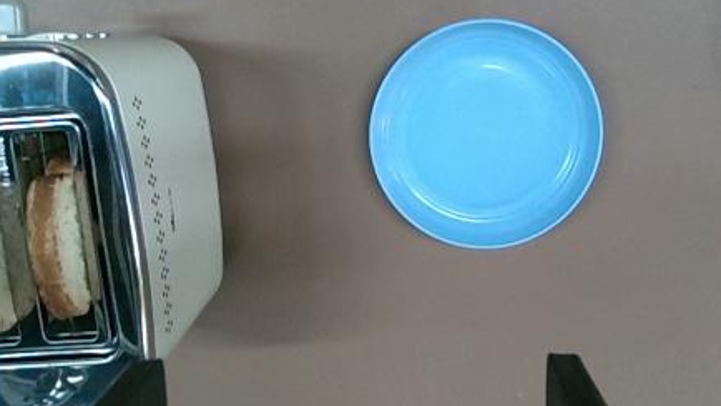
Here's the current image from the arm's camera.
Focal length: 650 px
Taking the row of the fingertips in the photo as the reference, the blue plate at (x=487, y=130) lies above it.
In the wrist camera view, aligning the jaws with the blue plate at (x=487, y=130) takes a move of 8.6 centimeters to the right and 2.2 centimeters up.
